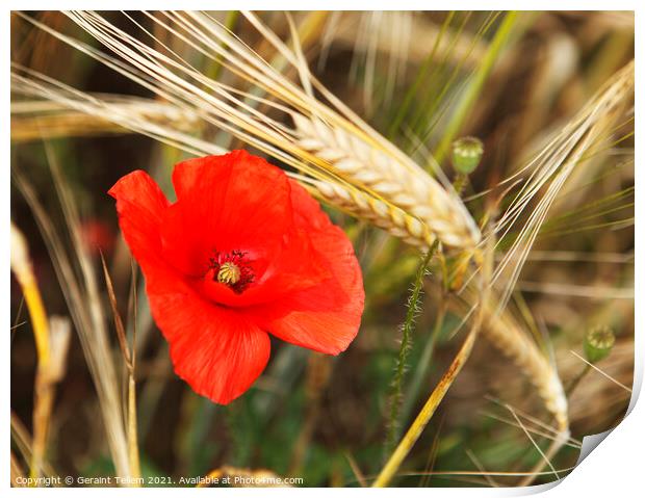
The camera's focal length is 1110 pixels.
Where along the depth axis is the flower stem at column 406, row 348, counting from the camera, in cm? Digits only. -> 31.1
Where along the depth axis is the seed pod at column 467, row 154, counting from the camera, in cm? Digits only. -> 31.1
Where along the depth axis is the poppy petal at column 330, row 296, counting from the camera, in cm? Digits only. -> 30.9
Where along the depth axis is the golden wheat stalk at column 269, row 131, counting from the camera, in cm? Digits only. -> 31.4
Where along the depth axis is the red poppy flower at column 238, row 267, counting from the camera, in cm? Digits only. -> 31.0
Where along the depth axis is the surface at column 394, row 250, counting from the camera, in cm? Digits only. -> 35.6
